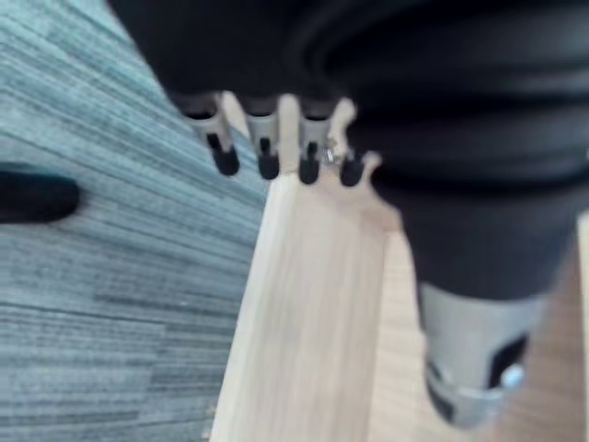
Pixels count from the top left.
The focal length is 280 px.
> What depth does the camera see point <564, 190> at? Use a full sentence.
Point <564, 190> lies at roughly 4.6 centimetres from the camera.
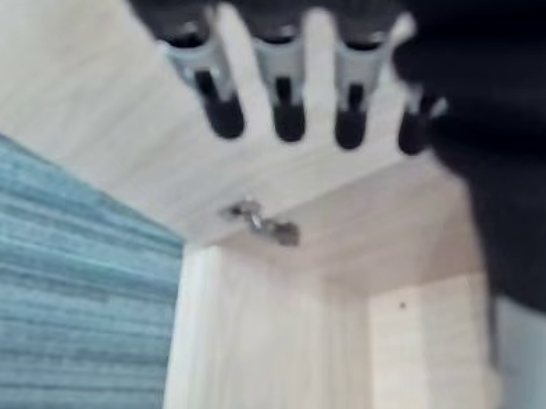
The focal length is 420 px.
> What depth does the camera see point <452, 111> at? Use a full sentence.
Point <452, 111> lies at roughly 6.0 centimetres from the camera.
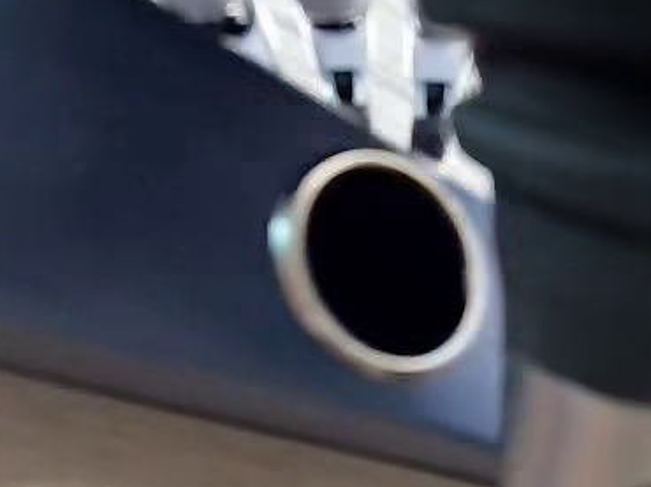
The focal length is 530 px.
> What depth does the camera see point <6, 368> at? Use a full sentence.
Point <6, 368> lies at roughly 9.7 centimetres from the camera.
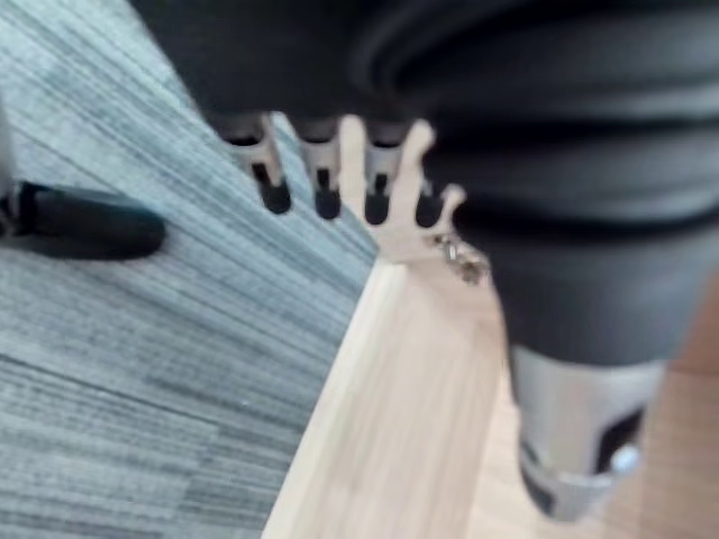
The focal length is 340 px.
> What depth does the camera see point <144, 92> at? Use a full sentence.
Point <144, 92> lies at roughly 37.2 centimetres from the camera.
